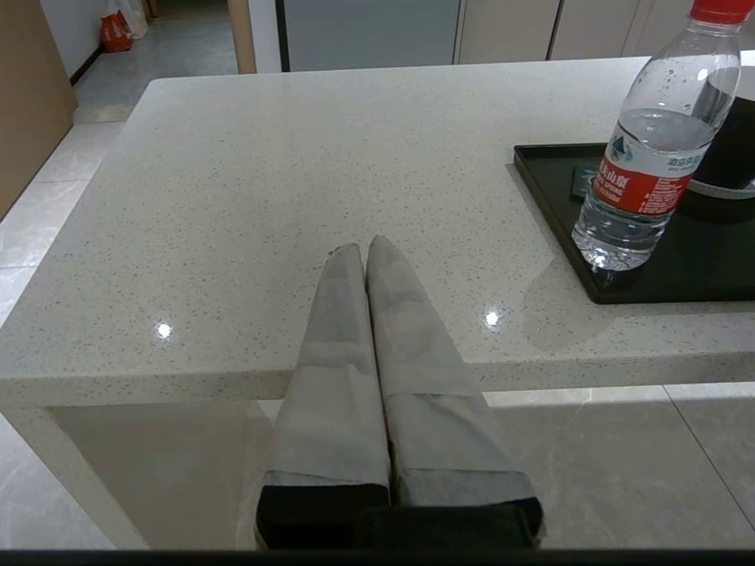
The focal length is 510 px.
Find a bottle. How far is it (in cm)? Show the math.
Position in the image: (651, 148)
Opposite edges: (620, 108), (704, 152)
Apparent size = √((704 - 620)² + (152 - 108)²) = 95 px
Real size ≈ 6.5 cm
Distance from the camera = focal length · real size / apparent size = 510 · 6.5 / 95 = 34.9 cm
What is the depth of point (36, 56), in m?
2.467
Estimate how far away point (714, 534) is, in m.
1.070
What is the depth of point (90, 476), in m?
0.488
